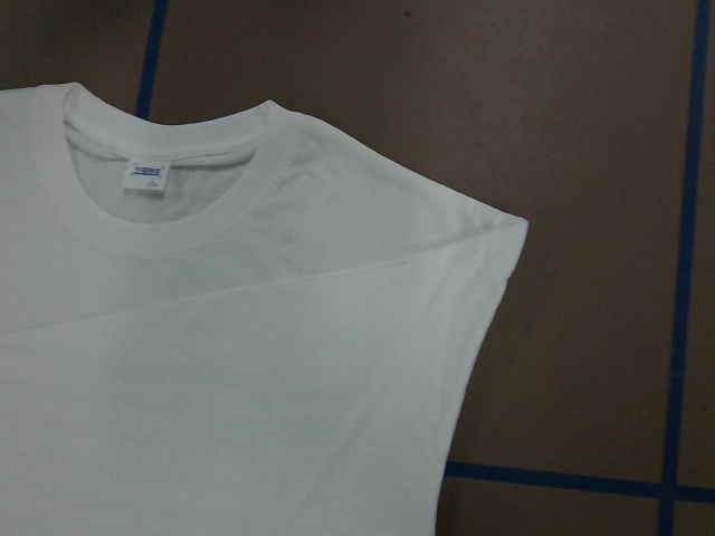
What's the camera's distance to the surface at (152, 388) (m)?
Roughly 0.358 m from the viewpoint.
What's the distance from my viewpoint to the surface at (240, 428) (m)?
I'd estimate 0.354 m.
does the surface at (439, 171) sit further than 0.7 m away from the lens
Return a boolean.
false
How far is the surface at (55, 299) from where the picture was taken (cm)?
Looks like 36.6 cm.
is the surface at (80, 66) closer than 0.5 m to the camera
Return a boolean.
true
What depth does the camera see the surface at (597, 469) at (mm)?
Around 346 mm.
